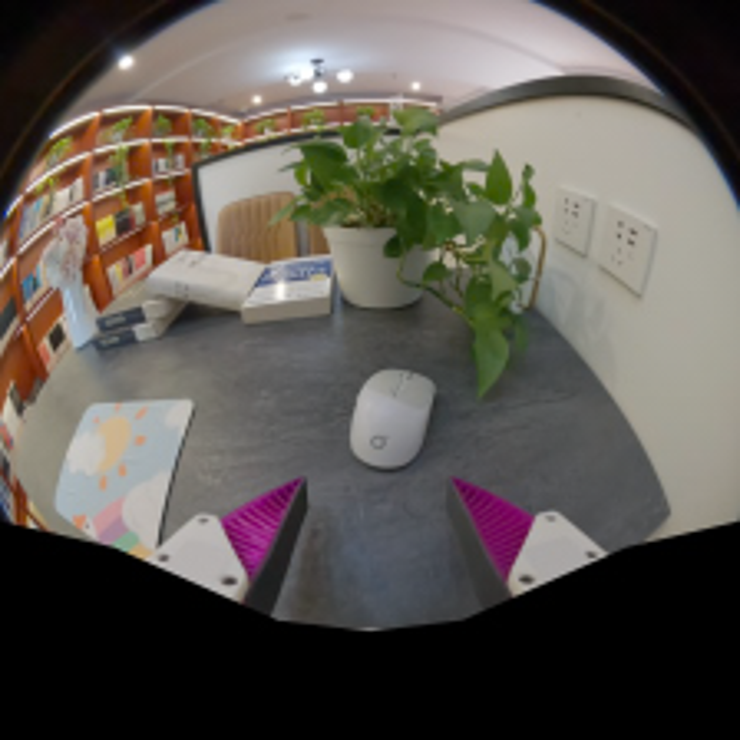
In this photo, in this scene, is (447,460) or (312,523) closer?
(312,523)

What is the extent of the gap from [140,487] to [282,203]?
1.25 metres

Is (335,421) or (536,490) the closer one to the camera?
(536,490)

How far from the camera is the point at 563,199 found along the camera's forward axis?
294 mm

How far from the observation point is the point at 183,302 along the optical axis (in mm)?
475

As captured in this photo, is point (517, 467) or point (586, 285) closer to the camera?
point (517, 467)

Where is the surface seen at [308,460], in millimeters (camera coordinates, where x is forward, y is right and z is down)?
(234, -53, 78)

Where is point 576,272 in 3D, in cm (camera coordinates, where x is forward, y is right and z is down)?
(31.8, 29.5, -13.9)

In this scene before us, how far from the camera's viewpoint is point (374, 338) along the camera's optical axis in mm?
370

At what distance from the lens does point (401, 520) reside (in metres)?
0.19

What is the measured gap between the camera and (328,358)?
0.34m

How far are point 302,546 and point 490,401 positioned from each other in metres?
0.22

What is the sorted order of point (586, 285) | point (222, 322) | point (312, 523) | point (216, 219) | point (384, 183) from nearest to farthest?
point (312, 523) < point (384, 183) < point (586, 285) < point (222, 322) < point (216, 219)

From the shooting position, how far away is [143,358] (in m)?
0.37

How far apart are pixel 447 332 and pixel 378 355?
0.11 metres

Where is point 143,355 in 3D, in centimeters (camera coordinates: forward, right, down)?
(37.5, -38.5, -2.4)

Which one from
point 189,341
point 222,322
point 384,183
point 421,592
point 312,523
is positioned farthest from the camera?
point 222,322

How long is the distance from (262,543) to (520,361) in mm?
335

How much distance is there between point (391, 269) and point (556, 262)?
0.877 feet

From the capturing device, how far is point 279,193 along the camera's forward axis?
1078 millimetres

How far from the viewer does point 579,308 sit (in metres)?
0.33

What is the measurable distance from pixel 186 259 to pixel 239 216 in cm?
84.8

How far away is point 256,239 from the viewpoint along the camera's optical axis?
3.826ft
